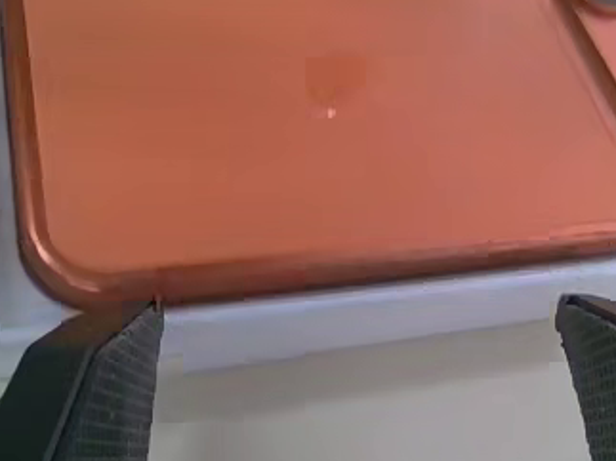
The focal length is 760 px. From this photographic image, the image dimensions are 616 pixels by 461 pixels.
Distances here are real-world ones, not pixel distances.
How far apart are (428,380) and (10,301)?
0.250 ft

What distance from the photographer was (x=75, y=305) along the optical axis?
0.12 metres

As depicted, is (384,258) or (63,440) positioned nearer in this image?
(63,440)

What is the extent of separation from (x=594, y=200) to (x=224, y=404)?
0.09m

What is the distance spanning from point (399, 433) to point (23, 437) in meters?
0.09

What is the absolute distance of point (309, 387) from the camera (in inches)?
5.40

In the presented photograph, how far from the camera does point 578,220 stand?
15.1 cm

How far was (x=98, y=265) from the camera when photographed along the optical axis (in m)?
0.12

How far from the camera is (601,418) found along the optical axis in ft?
0.29

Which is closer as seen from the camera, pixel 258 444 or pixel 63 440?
pixel 63 440

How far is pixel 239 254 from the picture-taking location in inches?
4.88

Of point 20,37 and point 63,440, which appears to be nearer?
point 63,440

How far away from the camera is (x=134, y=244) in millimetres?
120

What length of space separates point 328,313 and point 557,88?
84 millimetres

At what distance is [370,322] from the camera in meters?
0.14

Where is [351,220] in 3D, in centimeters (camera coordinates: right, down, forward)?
(0.8, -0.2, 13.3)

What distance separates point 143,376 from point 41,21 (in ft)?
0.26

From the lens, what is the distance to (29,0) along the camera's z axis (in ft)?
0.47

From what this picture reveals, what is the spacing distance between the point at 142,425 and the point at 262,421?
0.135 ft

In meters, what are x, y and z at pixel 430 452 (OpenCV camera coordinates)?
(0.022, 0.040, 0.133)

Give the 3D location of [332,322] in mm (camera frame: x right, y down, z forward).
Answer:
(4, 17, 133)
